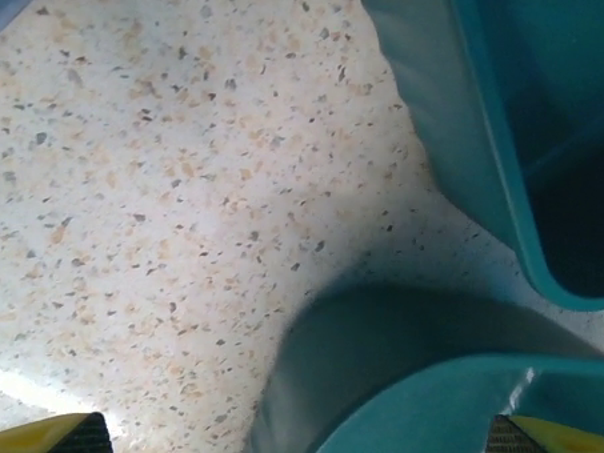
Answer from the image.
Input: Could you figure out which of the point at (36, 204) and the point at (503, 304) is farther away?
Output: point at (503, 304)
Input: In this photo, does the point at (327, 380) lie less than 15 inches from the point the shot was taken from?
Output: yes
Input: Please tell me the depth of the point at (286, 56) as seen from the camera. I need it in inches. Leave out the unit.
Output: 6.2
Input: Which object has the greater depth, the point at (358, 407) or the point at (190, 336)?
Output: point at (190, 336)
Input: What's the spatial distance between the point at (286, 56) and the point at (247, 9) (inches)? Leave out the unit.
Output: 0.7
